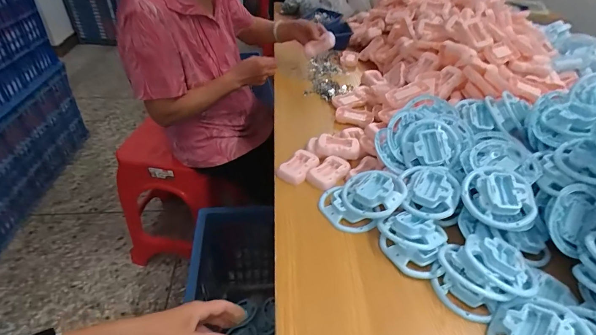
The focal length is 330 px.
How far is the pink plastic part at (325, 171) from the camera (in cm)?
61.8
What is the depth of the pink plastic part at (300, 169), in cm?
62.0
